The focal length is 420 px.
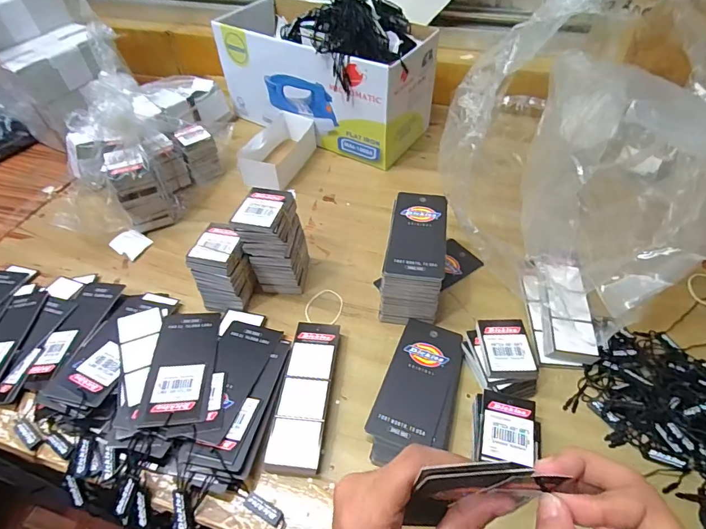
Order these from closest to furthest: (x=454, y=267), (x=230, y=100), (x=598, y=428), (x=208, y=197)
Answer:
(x=598, y=428), (x=454, y=267), (x=208, y=197), (x=230, y=100)

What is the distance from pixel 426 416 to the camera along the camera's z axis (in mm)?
314

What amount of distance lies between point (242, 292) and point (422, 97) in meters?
0.348

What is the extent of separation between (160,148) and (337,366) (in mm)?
336

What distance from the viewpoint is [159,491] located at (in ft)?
0.976

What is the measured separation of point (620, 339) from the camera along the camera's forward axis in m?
0.363

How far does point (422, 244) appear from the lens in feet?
1.223

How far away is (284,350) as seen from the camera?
36.5 centimetres

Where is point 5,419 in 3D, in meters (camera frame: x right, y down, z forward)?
(-0.274, 0.122, 0.335)

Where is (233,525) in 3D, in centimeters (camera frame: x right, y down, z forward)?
(-8.0, 17.6, 28.2)

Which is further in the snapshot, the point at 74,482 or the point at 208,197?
the point at 208,197

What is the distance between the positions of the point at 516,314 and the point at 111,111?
42.2cm

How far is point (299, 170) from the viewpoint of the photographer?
553 mm

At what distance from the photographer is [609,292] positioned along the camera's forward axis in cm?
30.5

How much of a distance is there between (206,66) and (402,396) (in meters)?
0.727

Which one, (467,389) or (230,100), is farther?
(230,100)

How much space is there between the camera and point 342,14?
45.6cm

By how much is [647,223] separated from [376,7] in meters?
0.358

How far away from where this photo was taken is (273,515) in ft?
0.930

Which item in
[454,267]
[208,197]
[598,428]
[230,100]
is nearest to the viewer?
[598,428]

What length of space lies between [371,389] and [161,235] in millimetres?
306

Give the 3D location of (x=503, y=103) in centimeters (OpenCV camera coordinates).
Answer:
(21.8, -23.2, 60.1)

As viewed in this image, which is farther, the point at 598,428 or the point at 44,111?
the point at 44,111
